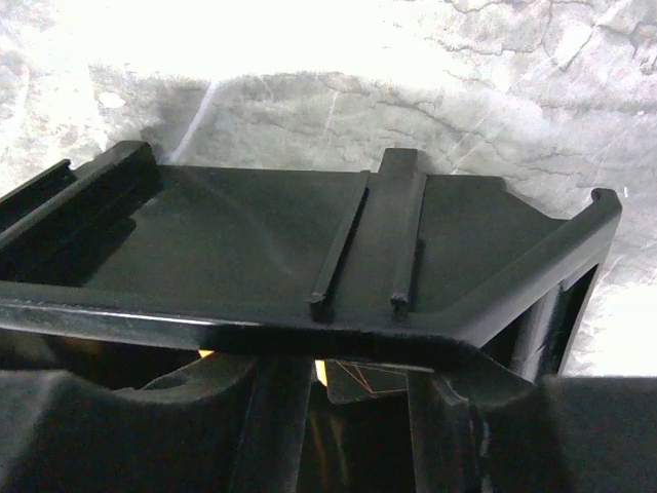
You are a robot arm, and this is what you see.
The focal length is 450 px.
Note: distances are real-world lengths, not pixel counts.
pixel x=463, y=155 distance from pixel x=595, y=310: 8.1 cm.
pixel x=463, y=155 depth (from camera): 13.4 cm.
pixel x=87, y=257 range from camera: 11.8 cm.
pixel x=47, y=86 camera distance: 15.7 cm.
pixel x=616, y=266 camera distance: 14.3 cm.
